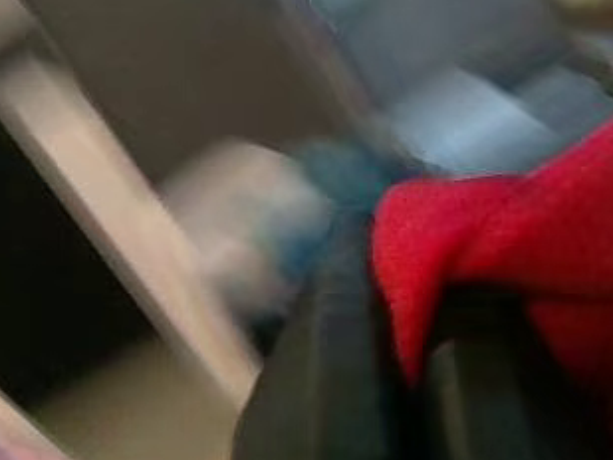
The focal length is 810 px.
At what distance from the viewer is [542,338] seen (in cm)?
7.6

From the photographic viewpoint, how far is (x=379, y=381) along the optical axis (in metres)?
0.069

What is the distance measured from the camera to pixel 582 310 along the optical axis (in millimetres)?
75

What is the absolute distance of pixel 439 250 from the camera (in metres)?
0.074

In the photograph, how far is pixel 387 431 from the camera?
0.219 feet

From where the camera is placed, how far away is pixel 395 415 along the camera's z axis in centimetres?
6.8

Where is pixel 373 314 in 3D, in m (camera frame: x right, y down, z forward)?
(0.006, 0.008, 0.076)

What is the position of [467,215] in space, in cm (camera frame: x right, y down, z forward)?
(1.5, -0.1, 7.6)

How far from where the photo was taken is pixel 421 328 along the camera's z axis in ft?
0.238

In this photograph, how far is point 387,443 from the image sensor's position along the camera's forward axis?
0.217 feet

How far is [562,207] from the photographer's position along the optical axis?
0.242 ft
